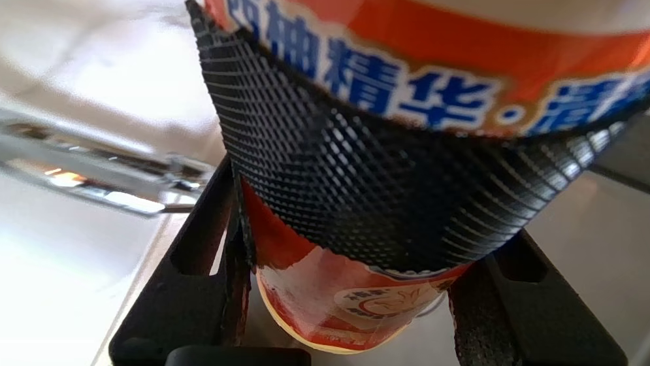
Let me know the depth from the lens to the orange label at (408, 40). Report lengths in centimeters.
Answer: around 4.7 cm
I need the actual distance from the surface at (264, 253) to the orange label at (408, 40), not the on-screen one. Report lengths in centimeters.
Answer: around 6.3 cm
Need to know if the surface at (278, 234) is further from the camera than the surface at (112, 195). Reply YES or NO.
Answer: NO
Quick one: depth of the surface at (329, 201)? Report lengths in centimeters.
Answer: around 6.8 cm
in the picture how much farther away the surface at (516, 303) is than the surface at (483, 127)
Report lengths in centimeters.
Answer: around 3.1 cm
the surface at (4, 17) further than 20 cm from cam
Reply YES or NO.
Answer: YES
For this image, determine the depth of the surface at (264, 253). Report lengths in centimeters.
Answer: around 9.7 cm
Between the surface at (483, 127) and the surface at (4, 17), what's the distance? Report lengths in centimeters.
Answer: around 41.0 cm
